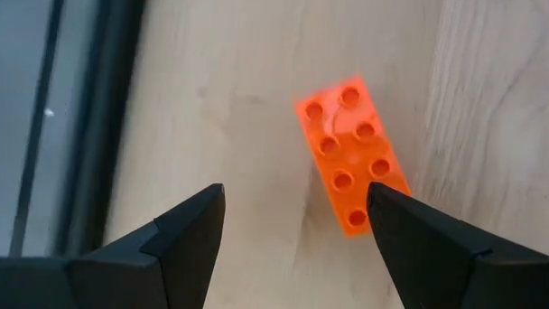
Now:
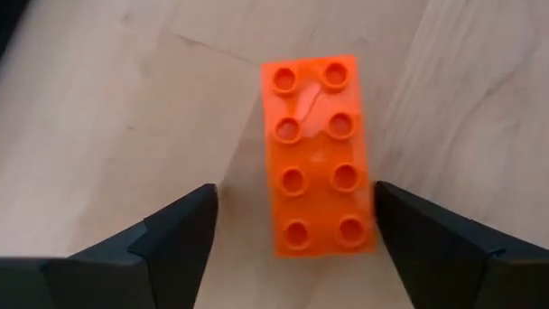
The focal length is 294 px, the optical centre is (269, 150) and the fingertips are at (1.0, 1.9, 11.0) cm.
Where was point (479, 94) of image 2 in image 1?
[501, 91]
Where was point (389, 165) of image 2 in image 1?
[437, 161]
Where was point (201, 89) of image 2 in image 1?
[272, 134]
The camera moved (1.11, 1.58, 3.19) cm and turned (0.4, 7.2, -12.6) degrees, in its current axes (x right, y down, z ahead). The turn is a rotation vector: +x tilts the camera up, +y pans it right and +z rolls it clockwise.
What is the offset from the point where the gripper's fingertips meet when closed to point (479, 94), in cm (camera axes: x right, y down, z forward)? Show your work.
Match in image 1: (501, 91)
Lens distortion: small
Corrected for the turn = (501, 91) rotated by (-0.4, -7.2, 12.6) degrees = (452, 142)
Parallax in y = 142 − 94 = 48 px
Pixels from centre = 142 − 150 = -8 px
Depth = (focal length × move down − pixels from centre × move ahead) ÷ parallax = (294 × 1.58 − (-8) × 3.19) ÷ 48 = (464.52 − (-25.52)) ÷ 48 = 490.04 ÷ 48 = 10.2 cm
Right of the camera = (x − centre x) × depth ÷ focal length = (479 − 269) × 10.2 ÷ 294 = 7.3 cm
Down from the camera = (y − centre y) × depth ÷ focal length = (94 − 150) × 10.2 ÷ 294 = -1.9 cm
Offset = (right, down, depth) − fingertips = (7.3, -1.9, 10.2) − (1.0, 1.9, 11.0) = (6.3, -3.8, -0.8) cm
Between the fingers? no
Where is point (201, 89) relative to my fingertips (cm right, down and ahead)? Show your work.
Match in image 1: (272, 134)
Lens distortion: small
Corrected for the turn = (272, 134) rotated by (-0.4, -7.2, 12.6) degrees = (238, 133)
Parallax in y = 133 − 89 = 44 px
Pixels from centre = 133 − 150 = -17 px
Depth = (focal length × move down − pixels from centre × move ahead) ÷ parallax = (294 × 1.58 − (-17) × 3.19) ÷ 44 = (464.52 − (-54.23)) ÷ 44 = 518.75 ÷ 44 = 11.8 cm
Right of the camera = (x − centre x) × depth ÷ focal length = (201 − 269) × 11.8 ÷ 294 = -2.7 cm
Down from the camera = (y − centre y) × depth ÷ focal length = (89 − 150) × 11.8 ÷ 294 = -2.4 cm
Offset = (right, down, depth) − fingertips = (-2.7, -2.4, 11.8) − (1.0, 1.9, 11.0) = (-3.7, -4.3, 0.8) cm
Between the fingers? no
